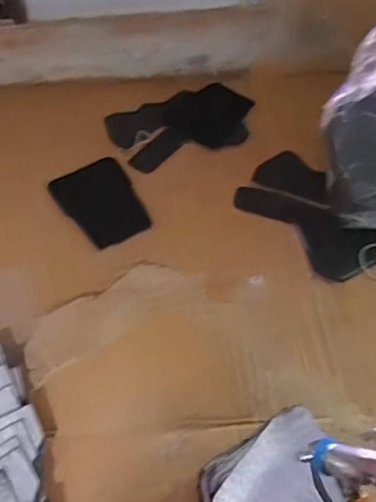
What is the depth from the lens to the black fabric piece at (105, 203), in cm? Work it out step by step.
Edge pixels: (82, 167), (120, 243)
Physical size across the line of sight ≈ 11.0 cm
Size in pixels = √((120 - 82)² + (243 - 167)²) = 85 px
Focal length ≈ 550 px
Distance = focal length × physical size / size in pixels = 550 × 11.0 / 85 = 71.2 cm
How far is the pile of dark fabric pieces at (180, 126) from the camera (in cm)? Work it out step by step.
Edge pixels: (115, 146), (255, 102)
Physical size across the line of sight ≈ 20.9 cm
Size in pixels = √((255 - 115)² + (146 - 102)²) = 147 px
Distance = focal length × physical size / size in pixels = 550 × 20.9 / 147 = 78.2 cm
